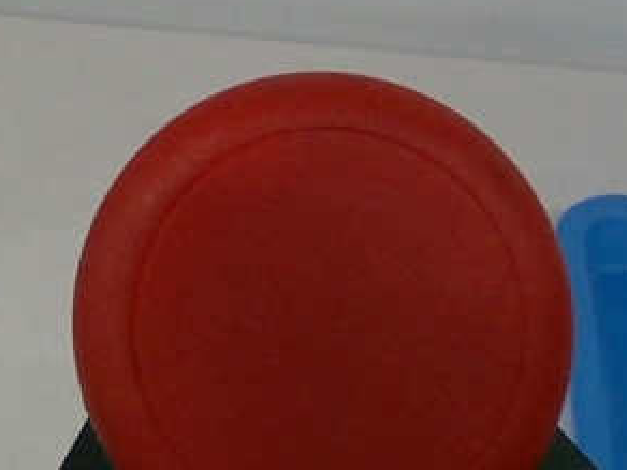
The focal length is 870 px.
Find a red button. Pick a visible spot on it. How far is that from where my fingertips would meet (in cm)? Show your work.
Where the fingertips would meet: at (287, 329), depth ≈ 10.0 cm
Red button: at (325, 297), depth ≈ 6.3 cm
Forward = object depth − fingertip depth = 6.3 − 10.0 = -3.7 cm
Right of the fingertips ≈ 0.0 cm
Down from the fingertips ≈ -1.1 cm
Straight-line distance = √(forward² + right² + down²) = √((-3.7)² + 0.0² + (-1.1)²) = 3.9 cm
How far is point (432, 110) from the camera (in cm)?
6.7
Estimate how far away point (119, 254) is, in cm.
6.5
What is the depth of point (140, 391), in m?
0.063
